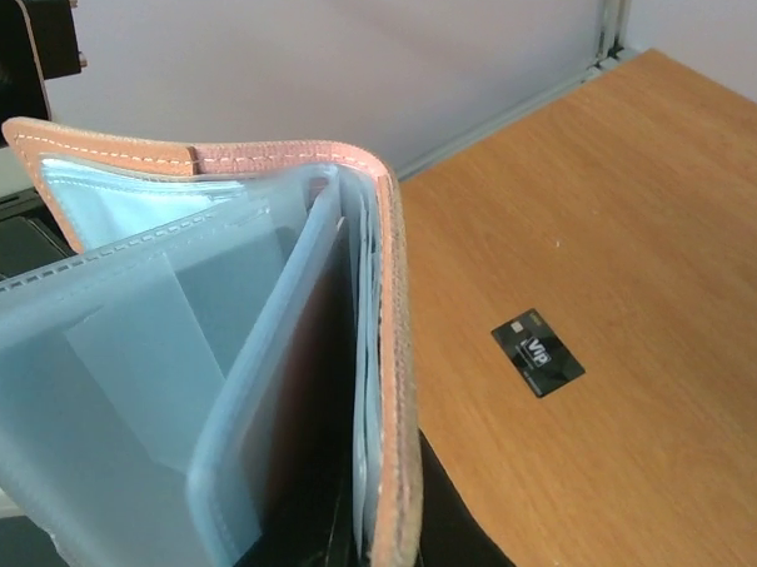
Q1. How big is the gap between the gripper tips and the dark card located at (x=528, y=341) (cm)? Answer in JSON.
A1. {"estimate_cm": 43.1}

